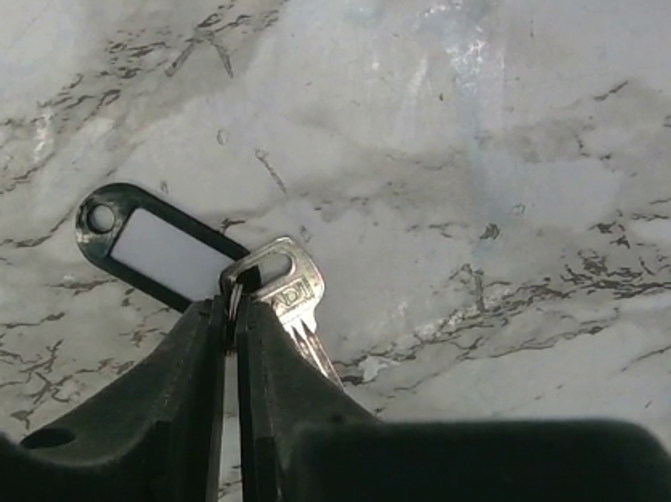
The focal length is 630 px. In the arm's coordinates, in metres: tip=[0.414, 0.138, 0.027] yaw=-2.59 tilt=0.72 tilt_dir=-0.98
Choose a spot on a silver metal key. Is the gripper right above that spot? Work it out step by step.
Silver metal key: pixel (294, 294)
Where the gripper would land: (230, 318)
Offset right in the image ≈ 0.015 m
Offset up in the image ≈ 0.003 m
Image right, in the arm's axes = (cos(yaw), sin(yaw)) = (cos(-2.59), sin(-2.59)) = (-0.852, -0.524)
Image up, in the arm's axes = (-sin(yaw), cos(yaw)) = (0.524, -0.852)
Move = offset right × image right + offset up × image up = 0.015 × (-0.852, -0.524) + 0.003 × (0.524, -0.852) = (-0.011, -0.010) m
Target = tip + move = (0.414, 0.138) + (-0.011, -0.010) = (0.403, 0.128) m
Length of the move = √((-0.011)² + (-0.010)²) = 0.015 m
Lined up (within 0.02 m)? 0.015 < 0.02, so yes
